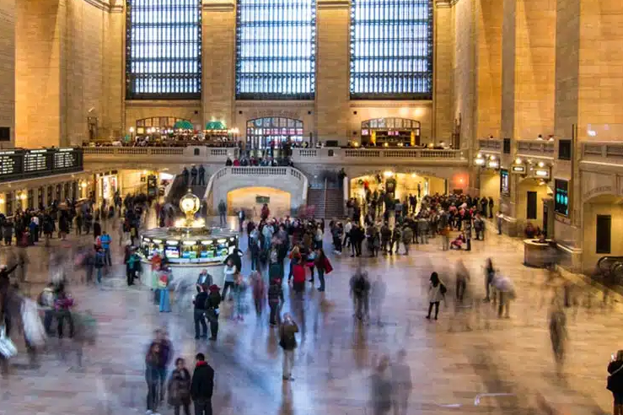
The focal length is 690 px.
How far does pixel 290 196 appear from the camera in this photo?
112ft

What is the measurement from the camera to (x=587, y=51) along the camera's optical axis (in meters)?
19.2

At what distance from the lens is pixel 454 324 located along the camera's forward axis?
533 inches

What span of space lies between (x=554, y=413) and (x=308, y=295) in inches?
275

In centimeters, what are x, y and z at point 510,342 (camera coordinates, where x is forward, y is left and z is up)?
(1249, -346, -233)

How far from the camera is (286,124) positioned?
43.4 meters

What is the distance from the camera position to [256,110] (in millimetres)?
42990

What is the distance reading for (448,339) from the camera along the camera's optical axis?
12530 millimetres

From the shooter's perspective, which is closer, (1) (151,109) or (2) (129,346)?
(2) (129,346)

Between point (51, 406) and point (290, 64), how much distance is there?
36399 millimetres

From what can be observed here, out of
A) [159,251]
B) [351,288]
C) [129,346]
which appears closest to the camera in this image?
[129,346]

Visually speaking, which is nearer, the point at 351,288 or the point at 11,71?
the point at 351,288

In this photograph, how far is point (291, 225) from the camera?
67.7 feet

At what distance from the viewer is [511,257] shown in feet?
69.5

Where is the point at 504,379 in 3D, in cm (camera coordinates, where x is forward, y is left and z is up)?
(1055, -282, -251)

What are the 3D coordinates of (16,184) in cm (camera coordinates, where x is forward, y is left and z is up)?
(2479, 1098, 85)

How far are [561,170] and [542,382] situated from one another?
11.5m

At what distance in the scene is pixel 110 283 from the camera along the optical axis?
53.6 ft

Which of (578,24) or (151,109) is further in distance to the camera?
(151,109)

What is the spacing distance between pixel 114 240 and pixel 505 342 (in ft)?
47.2

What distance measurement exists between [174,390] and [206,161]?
26.5 metres

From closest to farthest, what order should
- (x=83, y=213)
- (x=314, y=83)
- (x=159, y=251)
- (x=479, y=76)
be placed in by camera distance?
(x=159, y=251) → (x=83, y=213) → (x=479, y=76) → (x=314, y=83)

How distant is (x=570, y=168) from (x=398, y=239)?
206 inches
